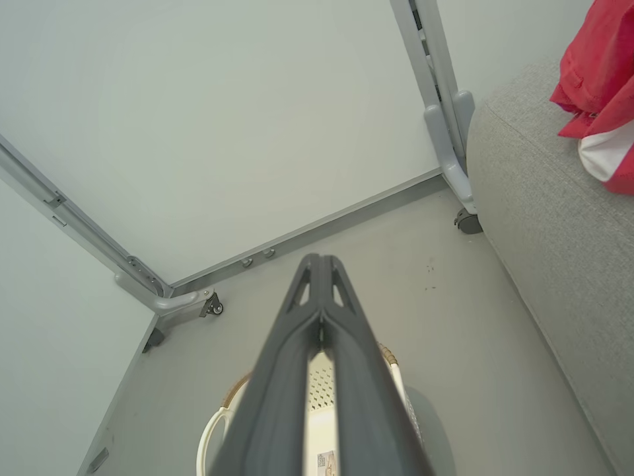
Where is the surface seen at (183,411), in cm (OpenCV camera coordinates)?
(-31.5, 41.1, 75.3)

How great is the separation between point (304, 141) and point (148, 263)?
648 mm

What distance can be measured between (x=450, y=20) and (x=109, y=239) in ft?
3.412

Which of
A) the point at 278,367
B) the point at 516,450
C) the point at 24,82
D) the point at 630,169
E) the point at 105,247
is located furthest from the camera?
the point at 105,247

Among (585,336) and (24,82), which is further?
(24,82)

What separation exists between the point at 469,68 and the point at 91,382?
1.108 m

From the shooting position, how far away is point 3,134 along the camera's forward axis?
760 mm

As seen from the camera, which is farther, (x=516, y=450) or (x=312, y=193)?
(x=312, y=193)

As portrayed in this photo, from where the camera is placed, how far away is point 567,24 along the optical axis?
2.076 feet

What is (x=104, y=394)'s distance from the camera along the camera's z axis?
755mm

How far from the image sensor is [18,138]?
0.767 m

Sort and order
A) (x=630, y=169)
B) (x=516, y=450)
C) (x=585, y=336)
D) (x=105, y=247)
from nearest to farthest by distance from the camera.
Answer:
(x=630, y=169), (x=585, y=336), (x=516, y=450), (x=105, y=247)

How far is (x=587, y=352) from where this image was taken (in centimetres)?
27.6

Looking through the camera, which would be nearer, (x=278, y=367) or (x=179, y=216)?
(x=278, y=367)

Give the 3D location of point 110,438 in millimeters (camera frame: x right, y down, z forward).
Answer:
(-536, 522, 811)

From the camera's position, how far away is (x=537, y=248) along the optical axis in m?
0.321

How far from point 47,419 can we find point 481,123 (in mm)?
965

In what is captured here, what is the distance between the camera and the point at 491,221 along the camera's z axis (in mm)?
468

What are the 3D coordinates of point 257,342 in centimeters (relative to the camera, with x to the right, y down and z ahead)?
(-14.8, 25.7, 79.7)

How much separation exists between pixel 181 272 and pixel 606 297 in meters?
1.049

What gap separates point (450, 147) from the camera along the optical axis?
77.7 centimetres

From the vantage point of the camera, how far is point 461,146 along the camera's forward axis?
0.777 meters

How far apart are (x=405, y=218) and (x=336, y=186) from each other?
0.664 feet
